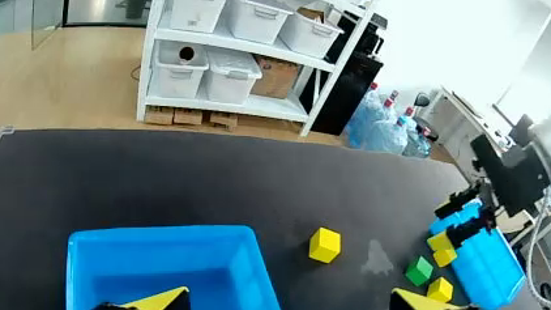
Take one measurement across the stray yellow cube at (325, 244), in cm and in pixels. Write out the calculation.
Physical size ≈ 4.2 cm
Opposite edges: (320, 261), (330, 230)
Size in the image = √((330 − 320)² + (261 − 230)²) = 33 px
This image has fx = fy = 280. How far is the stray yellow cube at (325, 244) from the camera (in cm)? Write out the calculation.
Depth = focal length × physical size ÷ size in the image = 280 × 4.2 ÷ 33 = 35.6 cm
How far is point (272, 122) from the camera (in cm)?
184.7
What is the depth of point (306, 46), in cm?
140.6
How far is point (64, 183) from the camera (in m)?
0.261
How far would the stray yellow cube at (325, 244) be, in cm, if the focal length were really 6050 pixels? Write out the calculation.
Depth = focal length × physical size ÷ size in the image = 6050 × 4.2 ÷ 33 = 770.0 cm
